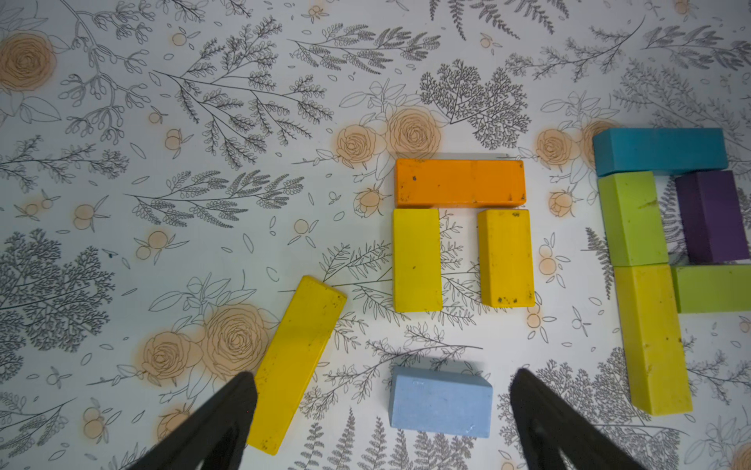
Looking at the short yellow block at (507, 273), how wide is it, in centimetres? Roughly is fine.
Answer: 3 centimetres
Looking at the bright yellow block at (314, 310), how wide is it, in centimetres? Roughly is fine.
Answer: 3 centimetres
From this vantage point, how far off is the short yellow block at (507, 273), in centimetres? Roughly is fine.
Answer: 17 centimetres
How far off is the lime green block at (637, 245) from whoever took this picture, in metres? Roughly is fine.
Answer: 0.18 metres
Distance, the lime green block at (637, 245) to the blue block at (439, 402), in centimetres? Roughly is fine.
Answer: 16 centimetres
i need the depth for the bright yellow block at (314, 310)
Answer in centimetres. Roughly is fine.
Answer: 16 centimetres
